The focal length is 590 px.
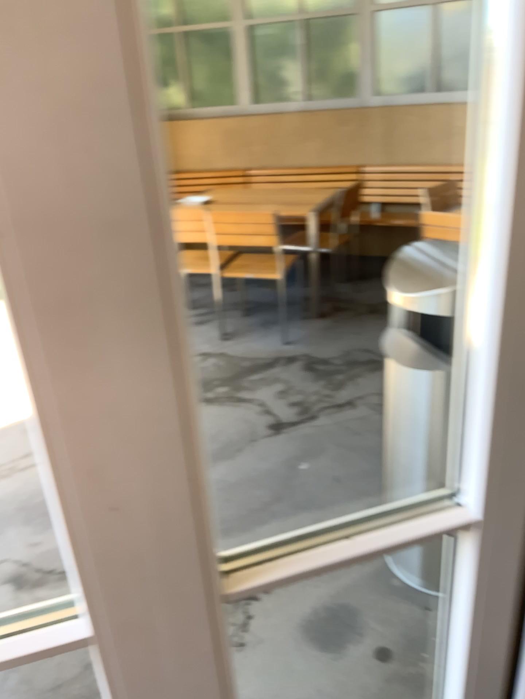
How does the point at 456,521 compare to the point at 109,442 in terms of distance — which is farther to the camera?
the point at 456,521

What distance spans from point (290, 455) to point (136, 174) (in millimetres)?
2219

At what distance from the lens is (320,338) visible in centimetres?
375

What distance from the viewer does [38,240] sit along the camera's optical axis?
1.69 feet

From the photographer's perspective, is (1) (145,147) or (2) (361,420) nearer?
(1) (145,147)

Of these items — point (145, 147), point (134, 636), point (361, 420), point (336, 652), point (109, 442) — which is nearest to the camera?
point (145, 147)

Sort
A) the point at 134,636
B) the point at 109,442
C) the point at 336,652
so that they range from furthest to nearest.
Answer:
the point at 336,652, the point at 134,636, the point at 109,442

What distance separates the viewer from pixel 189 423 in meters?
0.62

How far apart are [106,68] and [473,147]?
394 mm

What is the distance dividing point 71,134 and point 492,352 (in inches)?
21.6

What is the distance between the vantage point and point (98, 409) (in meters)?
0.58

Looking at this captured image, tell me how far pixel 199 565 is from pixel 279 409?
7.67ft

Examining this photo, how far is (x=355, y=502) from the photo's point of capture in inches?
53.7

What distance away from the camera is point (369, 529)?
804mm

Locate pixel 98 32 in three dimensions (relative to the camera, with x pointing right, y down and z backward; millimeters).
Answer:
(-133, -252, -480)

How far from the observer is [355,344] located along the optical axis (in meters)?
3.71

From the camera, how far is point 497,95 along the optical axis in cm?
62

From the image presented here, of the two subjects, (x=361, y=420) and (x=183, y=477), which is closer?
(x=183, y=477)

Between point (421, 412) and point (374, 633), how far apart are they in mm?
845

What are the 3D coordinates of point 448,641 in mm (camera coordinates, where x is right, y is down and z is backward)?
(298, 478, -938)

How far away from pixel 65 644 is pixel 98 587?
9cm

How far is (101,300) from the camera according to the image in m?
0.54

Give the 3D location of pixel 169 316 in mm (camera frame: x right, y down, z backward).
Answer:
(-87, -24, -556)
